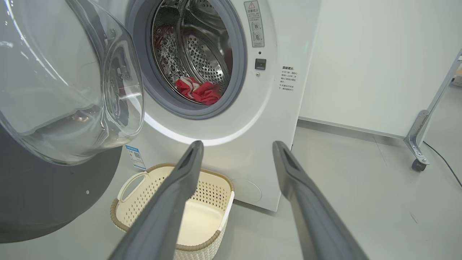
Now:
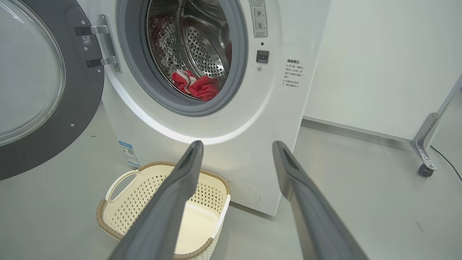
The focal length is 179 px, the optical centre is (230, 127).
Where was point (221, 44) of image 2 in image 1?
[220, 51]
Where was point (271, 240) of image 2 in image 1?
[273, 234]
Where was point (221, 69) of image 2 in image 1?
[221, 74]
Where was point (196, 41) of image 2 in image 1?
[196, 48]
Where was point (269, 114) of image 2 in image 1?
[268, 115]
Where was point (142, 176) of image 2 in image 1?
[150, 177]
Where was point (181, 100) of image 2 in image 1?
[185, 104]
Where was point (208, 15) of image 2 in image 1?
[207, 24]
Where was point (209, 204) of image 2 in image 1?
[214, 202]
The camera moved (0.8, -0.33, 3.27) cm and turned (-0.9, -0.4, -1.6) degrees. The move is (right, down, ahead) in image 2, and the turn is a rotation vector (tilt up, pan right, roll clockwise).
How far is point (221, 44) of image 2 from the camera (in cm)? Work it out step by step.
In image 1: (220, 51)
Lens distortion: small
Corrected for the turn = (220, 51) rotated by (0.9, 0.4, 1.6) degrees = (223, 47)
Parallax in y = 47 − 44 = 3 px, too small to triangulate
Depth ≈ 66.4 cm
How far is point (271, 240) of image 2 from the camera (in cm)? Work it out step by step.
In image 1: (273, 234)
Lens distortion: small
Corrected for the turn = (273, 234) rotated by (0.9, 0.4, 1.6) degrees = (271, 232)
Parallax in y = 232 − 240 = -8 px, too small to triangulate
Depth ≈ 46.8 cm
